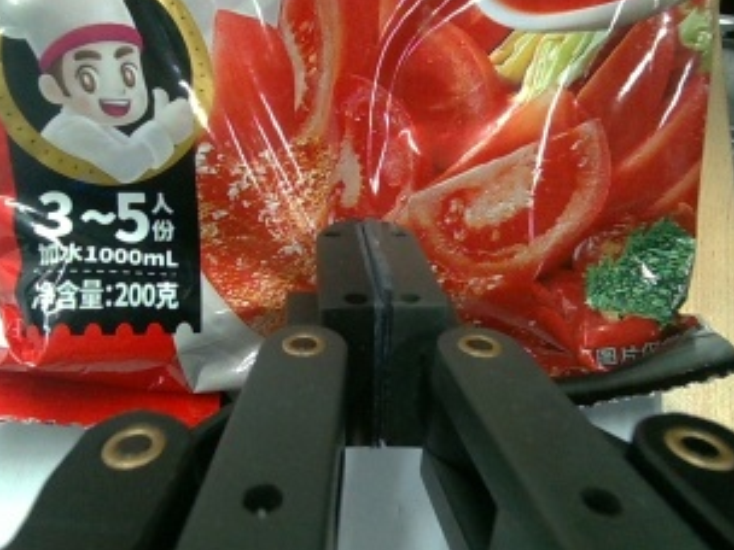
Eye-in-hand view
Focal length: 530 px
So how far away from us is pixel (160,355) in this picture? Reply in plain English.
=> I'd say 9.8 cm.
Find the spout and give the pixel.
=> I can't tell, because I don't see any spout.
